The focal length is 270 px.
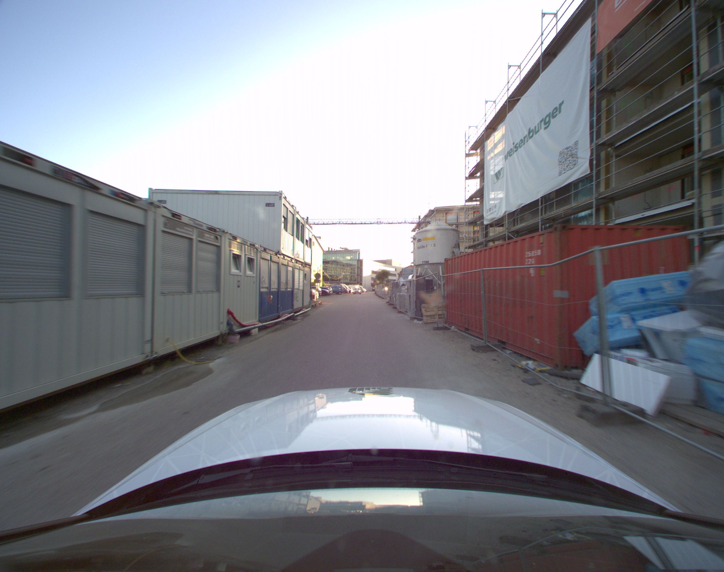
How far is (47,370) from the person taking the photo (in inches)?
129

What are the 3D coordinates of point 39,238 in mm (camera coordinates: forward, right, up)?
(3183, -3845, 535)

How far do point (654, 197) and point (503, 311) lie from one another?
9531 millimetres

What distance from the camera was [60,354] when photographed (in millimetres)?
3402

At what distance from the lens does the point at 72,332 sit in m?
3.53

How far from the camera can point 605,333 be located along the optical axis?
416 cm

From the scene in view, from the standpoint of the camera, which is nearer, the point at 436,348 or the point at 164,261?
the point at 164,261

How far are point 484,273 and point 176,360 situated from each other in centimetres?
786

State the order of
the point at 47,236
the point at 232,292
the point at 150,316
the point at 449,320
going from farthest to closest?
1. the point at 449,320
2. the point at 232,292
3. the point at 150,316
4. the point at 47,236

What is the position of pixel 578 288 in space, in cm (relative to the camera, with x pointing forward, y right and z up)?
(447, 348, -7)

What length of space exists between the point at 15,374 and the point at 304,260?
14.6 m

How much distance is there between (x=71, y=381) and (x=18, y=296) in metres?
1.21

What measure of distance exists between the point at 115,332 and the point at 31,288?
1.24 metres

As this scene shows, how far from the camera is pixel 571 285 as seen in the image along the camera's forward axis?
4.57 meters

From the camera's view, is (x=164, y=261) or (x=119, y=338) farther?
(x=164, y=261)

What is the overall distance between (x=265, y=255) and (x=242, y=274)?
214 cm

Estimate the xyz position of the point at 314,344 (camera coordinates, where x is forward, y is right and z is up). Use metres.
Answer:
(7.92, -1.53, -1.74)

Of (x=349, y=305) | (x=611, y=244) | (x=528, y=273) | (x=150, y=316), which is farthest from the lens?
(x=349, y=305)

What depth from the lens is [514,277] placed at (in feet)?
20.2

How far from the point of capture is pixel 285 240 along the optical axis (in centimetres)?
1318

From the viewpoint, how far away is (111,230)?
161 inches

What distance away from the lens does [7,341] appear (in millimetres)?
2896

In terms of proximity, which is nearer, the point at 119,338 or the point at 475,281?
the point at 119,338
